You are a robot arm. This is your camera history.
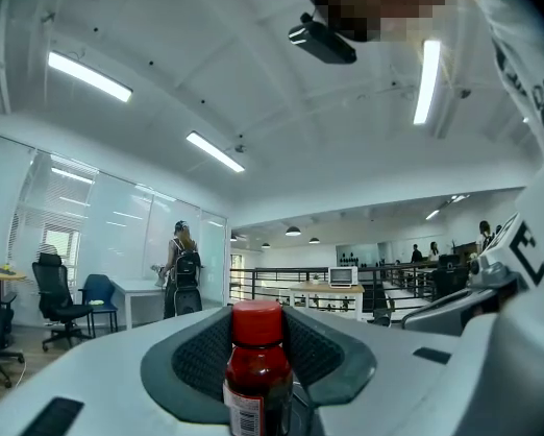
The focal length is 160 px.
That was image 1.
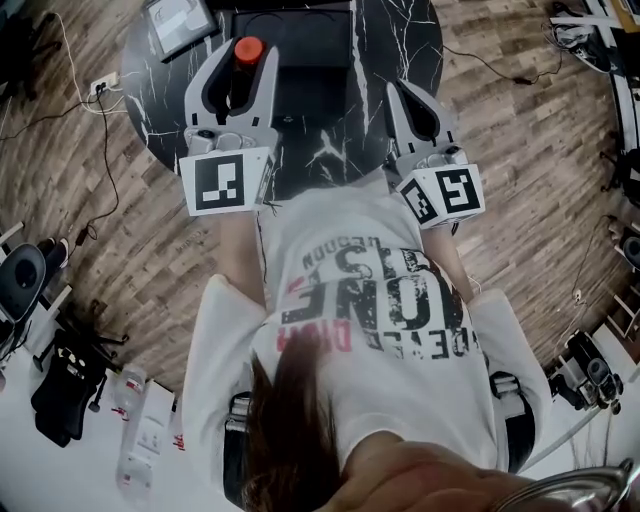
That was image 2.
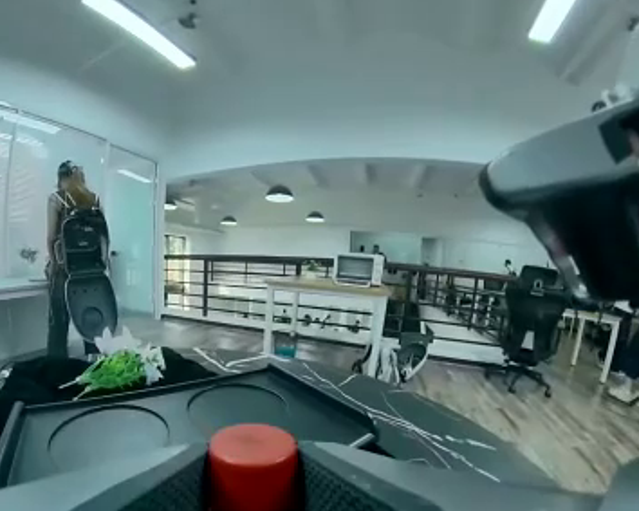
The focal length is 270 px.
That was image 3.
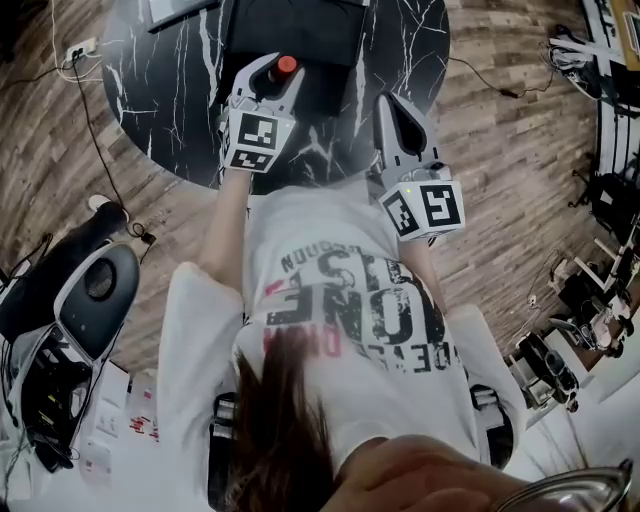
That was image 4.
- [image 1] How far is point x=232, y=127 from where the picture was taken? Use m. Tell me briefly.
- Depth: 2.9 metres.
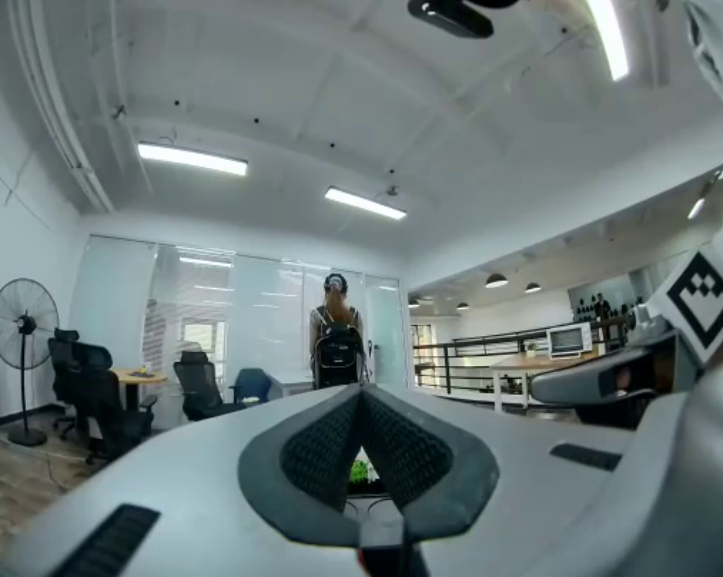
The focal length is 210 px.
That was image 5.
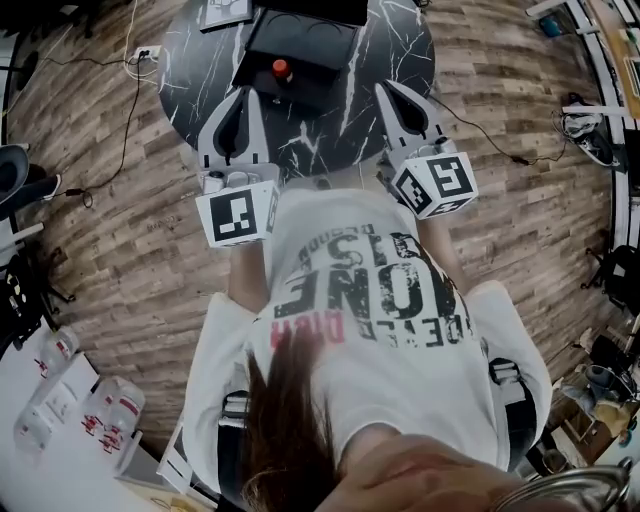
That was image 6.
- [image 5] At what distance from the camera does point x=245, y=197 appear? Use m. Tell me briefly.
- About 3.0 metres from the camera.
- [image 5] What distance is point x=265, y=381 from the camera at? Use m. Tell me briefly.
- About 2.5 metres.
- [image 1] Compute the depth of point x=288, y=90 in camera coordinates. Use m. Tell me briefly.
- Around 2.3 metres.
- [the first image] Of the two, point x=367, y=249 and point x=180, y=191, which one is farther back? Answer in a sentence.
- It would be point x=367, y=249.
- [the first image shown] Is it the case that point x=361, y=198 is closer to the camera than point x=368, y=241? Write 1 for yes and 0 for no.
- 1
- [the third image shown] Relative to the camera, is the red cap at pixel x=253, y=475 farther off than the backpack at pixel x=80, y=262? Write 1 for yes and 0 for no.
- 0
